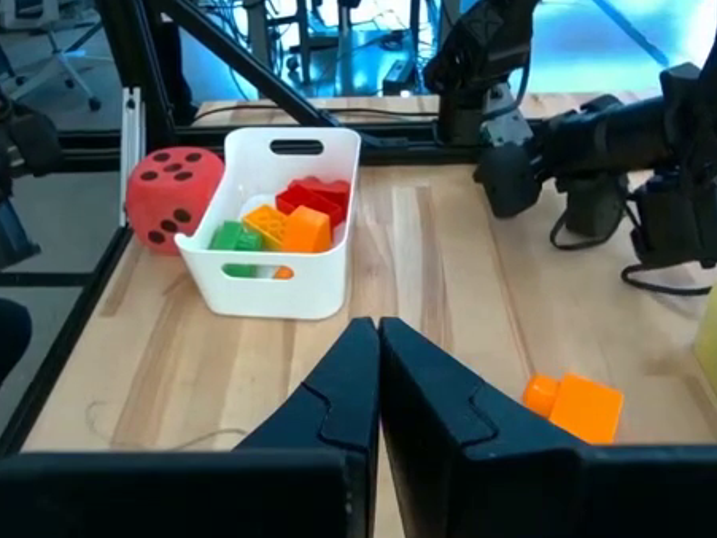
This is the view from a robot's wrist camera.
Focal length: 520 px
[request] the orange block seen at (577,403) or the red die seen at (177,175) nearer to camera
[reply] The orange block, by the look of it.
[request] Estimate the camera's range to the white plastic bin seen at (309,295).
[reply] The depth is 41.7cm.
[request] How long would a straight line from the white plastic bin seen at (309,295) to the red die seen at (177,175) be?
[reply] My estimate is 17.3cm.
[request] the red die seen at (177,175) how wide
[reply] 7.6cm, roughly.
